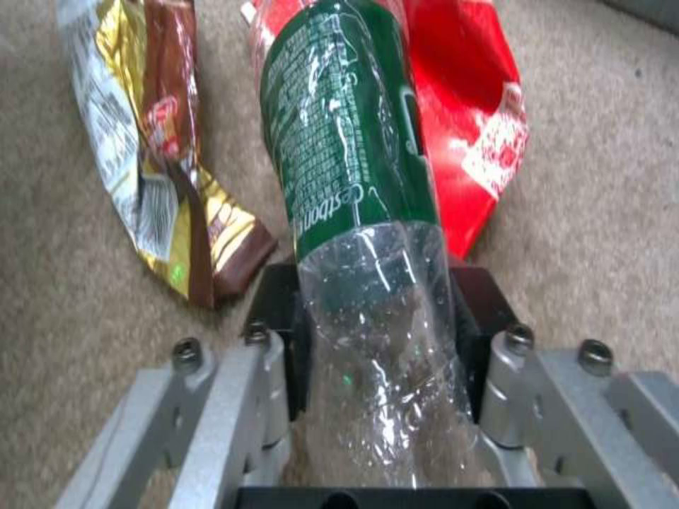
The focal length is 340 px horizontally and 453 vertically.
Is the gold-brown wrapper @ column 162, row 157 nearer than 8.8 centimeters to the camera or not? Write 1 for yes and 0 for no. 0
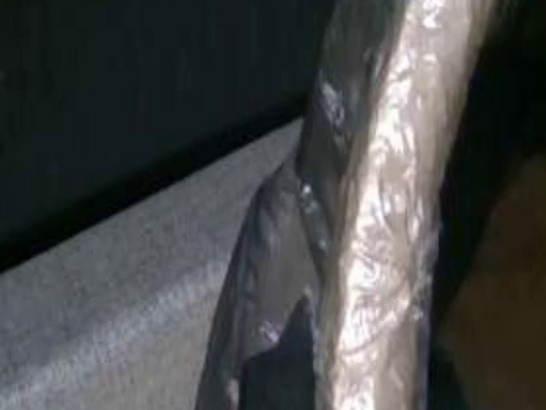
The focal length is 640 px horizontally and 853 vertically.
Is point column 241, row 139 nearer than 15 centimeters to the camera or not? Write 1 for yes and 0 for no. 0
